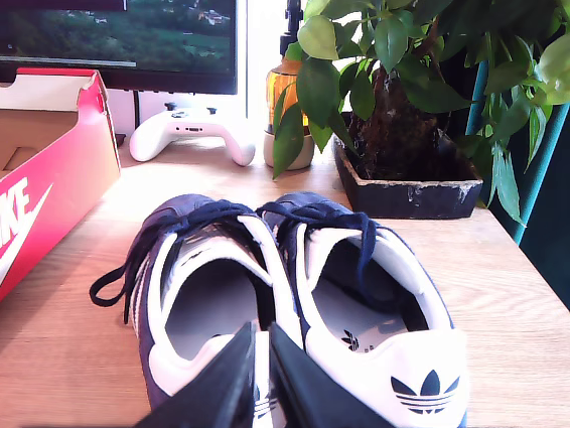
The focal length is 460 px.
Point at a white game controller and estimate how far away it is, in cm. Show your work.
Pixel: (189, 133)
Endpoints: (134, 131), (254, 137)
Size in pixels = sqrt((254 - 134)^2 + (137 - 131)^2) = 120 px
Real size ≈ 15.1 cm
Distance from the camera = focal length * real size / size in pixels = 460 * 15.1 / 120 = 57.9 cm
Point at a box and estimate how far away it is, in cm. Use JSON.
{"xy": [17, 211], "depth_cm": 32.6}
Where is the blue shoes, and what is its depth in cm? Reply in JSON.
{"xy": [299, 297], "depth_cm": 23.5}
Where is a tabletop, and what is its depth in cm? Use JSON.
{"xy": [55, 337], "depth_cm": 31.5}
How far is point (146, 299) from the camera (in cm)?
22.9
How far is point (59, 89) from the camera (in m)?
0.445
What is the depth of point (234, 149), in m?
0.560
